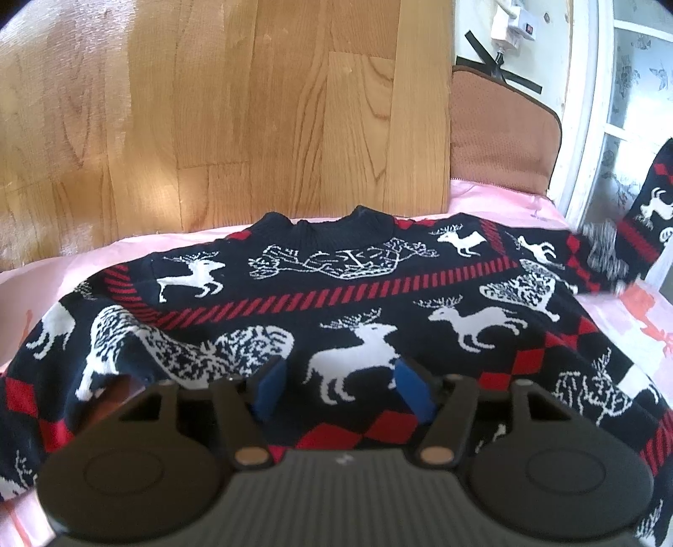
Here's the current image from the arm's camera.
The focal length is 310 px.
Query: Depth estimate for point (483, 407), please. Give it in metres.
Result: 0.084 metres
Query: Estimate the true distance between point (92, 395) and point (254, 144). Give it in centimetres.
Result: 31.0 centimetres
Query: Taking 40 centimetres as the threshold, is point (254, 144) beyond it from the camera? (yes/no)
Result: No
